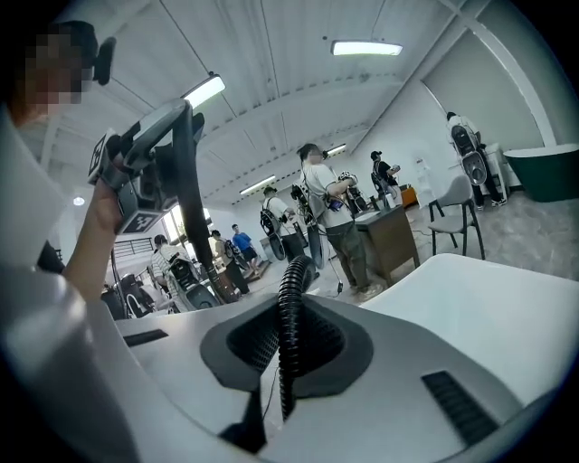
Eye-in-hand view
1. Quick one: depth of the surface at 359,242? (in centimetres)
About 123.8 cm
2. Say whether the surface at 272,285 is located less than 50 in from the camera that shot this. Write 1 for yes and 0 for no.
0
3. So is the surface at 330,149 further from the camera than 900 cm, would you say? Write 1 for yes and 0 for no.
0
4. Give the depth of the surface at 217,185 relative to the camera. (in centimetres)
About 364.9 cm
